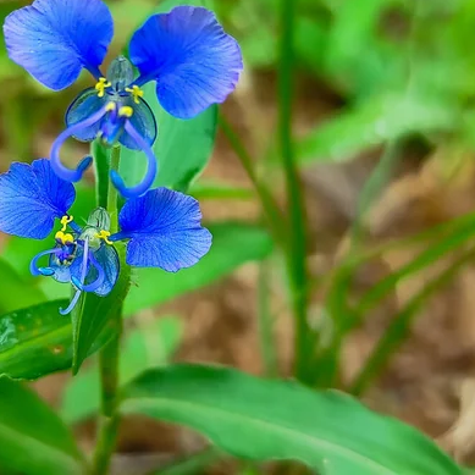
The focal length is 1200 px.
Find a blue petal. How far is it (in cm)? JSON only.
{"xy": [186, 59], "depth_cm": 12.4}
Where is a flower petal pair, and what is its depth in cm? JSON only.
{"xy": [153, 48], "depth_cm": 12.5}
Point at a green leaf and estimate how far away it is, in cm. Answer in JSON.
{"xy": [174, 132], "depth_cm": 16.0}
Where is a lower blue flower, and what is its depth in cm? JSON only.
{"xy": [92, 243], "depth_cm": 12.9}
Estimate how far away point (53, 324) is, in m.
0.145
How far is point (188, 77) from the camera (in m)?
0.125
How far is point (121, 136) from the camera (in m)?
0.127
